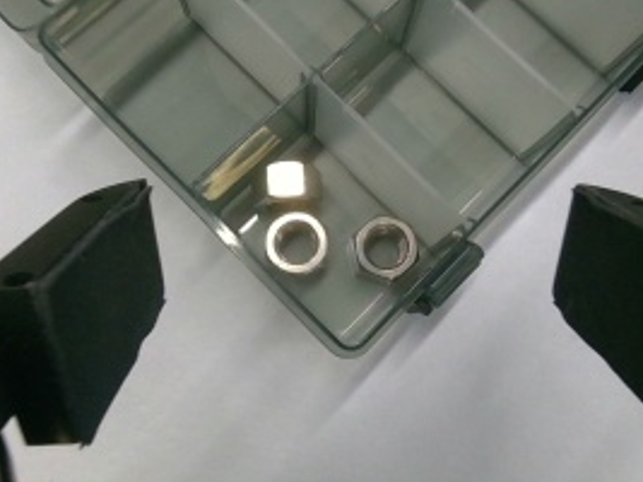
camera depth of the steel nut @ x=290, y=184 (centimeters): 17
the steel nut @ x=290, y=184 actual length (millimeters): 23
